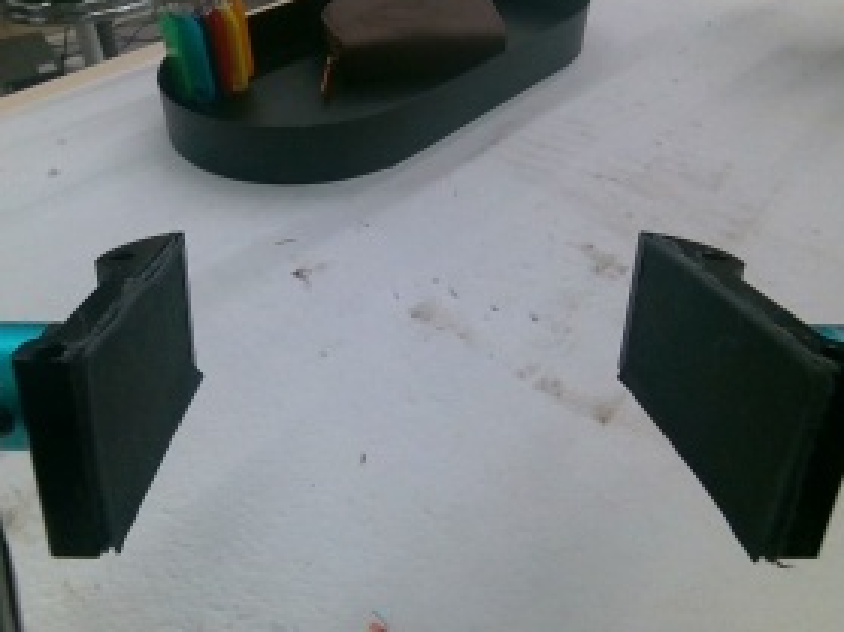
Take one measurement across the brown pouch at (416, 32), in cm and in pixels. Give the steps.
Physical span ≈ 10.4 cm
Endpoints: (327, 46), (500, 20)
Span in pixels = √((500 - 327)² + (46 - 20)²) = 175 px
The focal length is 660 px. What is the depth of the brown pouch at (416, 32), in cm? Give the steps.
Distance from the camera = focal length × physical span / span in pixels = 660 × 10.4 / 175 = 39.2 cm
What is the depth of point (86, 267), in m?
0.265
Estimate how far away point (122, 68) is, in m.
0.474
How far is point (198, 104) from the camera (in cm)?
37.2
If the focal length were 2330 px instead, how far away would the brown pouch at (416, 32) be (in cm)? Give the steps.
Distance from the camera = focal length × physical span / span in pixels = 2330 × 10.4 / 175 = 138.5 cm
